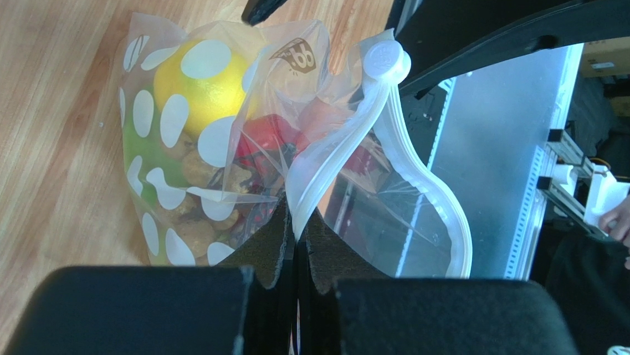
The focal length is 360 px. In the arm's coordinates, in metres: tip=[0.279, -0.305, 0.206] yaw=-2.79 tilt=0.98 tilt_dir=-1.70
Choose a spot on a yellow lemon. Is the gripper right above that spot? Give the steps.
Yellow lemon: at (199, 74)
Going straight down, the gripper lands at: (170, 170)
Offset right in the picture ≈ -0.017 m (measured parallel to the ground, though from here the point appears right of the landing spot)
Offset up in the picture ≈ 0.062 m
Picture right, in the arm's axes = (cos(yaw), sin(yaw)) = (cos(-2.79), sin(-2.79)) = (-0.939, -0.344)
Picture up, in the arm's axes = (-sin(yaw), cos(yaw)) = (0.344, -0.939)
Move = offset right × picture right + offset up × picture up = -0.017 × (-0.939, -0.344) + 0.062 × (0.344, -0.939) = (0.037, -0.052) m
New position = tip + move = (0.279, -0.305) + (0.037, -0.052) = (0.316, -0.357) m
Distance to move = √(0.037² + (-0.052)²) = 0.064 m
Lined up (within 0.02 m)? 0.064 ≥ 0.02, so no
